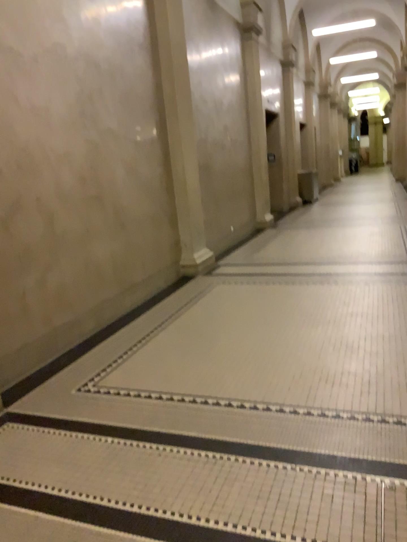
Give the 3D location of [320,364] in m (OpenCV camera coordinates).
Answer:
(0.80, 0.67, 3.08)

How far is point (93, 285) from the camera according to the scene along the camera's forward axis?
448cm

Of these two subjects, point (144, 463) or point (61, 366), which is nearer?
point (144, 463)

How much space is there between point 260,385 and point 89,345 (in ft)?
5.40

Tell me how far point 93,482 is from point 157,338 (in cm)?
173

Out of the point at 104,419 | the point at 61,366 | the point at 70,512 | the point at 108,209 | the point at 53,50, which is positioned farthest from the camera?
the point at 108,209

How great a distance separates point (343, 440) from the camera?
227 centimetres

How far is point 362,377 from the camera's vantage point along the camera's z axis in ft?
9.35

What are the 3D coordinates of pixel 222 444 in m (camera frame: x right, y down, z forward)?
(0.10, 0.92, 2.33)

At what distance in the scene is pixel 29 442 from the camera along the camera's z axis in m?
2.52

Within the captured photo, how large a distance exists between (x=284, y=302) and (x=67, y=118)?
2644 millimetres

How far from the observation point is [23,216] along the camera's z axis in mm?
3562

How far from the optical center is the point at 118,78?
492 centimetres

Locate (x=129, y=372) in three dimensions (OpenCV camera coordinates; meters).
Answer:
(-0.52, 0.77, 3.25)

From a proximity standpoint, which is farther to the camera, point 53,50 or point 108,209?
point 108,209

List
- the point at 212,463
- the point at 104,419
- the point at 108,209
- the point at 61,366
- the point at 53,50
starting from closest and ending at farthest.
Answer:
the point at 212,463 < the point at 104,419 < the point at 61,366 < the point at 53,50 < the point at 108,209

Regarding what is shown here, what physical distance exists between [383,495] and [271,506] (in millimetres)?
464

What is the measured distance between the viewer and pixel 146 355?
3504 mm

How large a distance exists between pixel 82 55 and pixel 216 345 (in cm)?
298

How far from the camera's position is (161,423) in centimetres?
258

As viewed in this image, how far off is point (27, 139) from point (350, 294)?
3.23 meters

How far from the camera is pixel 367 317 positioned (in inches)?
150

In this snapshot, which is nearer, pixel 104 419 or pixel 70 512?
pixel 70 512
